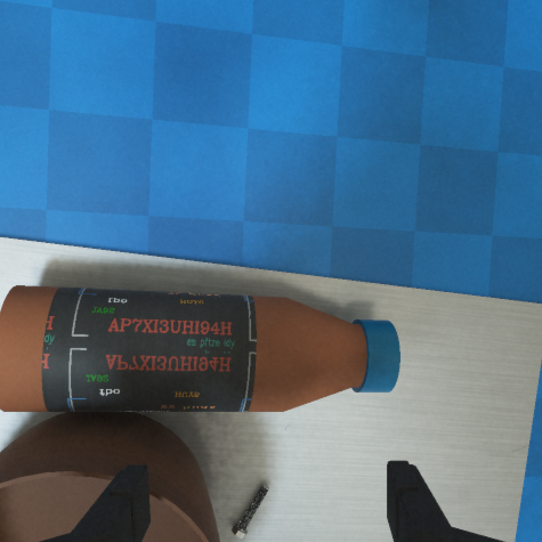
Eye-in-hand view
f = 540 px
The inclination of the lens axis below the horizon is 80 deg.
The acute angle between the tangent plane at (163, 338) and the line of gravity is 67 deg.
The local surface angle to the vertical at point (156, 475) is 1 deg.
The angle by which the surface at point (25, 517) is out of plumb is 90 deg.
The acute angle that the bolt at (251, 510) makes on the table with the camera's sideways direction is 58 deg.
